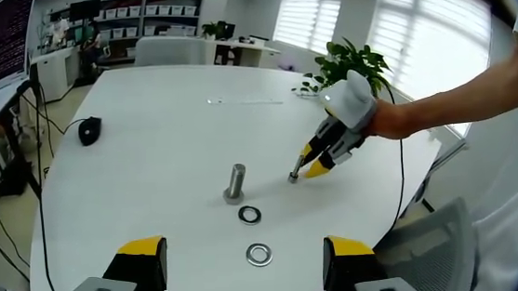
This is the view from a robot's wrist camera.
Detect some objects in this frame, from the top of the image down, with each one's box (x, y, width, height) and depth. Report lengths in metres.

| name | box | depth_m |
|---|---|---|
| white storage bin | [184, 6, 12, 10] | 3.411 |
| white storage bin | [145, 6, 13, 9] | 2.964 |
| white storage bin | [172, 6, 11, 10] | 3.282 |
| white storage bin | [129, 7, 11, 10] | 2.804 |
| green potted plant | [202, 22, 21, 17] | 2.710 |
| green potted plant | [292, 38, 98, 59] | 0.837 |
| black computer mouse | [78, 117, 23, 29] | 0.351 |

